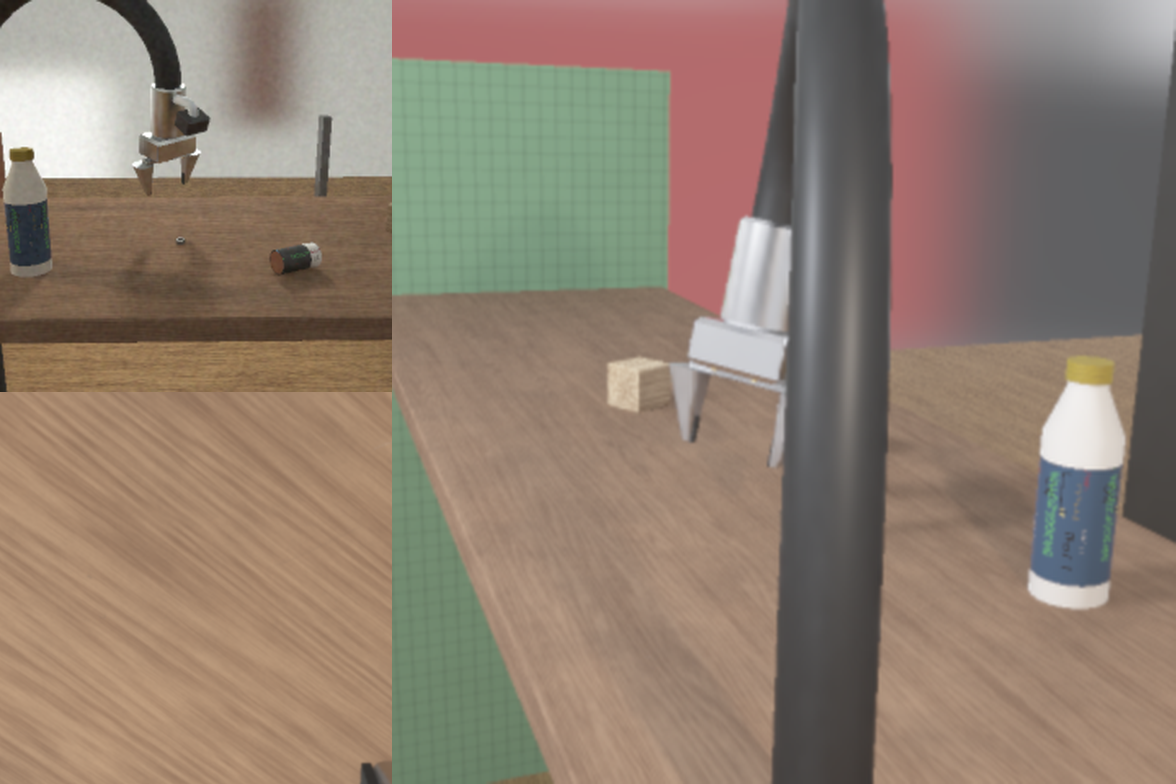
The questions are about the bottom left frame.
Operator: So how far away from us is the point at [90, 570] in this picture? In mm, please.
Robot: Roughly 197 millimetres.
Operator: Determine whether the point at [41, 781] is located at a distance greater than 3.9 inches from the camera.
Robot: yes
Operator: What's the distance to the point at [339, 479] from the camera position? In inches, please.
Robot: I'd say 7.1 inches.
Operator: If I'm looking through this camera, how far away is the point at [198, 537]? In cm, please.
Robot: 19.0 centimetres or so.
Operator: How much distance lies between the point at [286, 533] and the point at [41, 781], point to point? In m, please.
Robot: Close to 0.093 metres.
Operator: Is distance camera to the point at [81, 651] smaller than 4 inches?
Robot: no
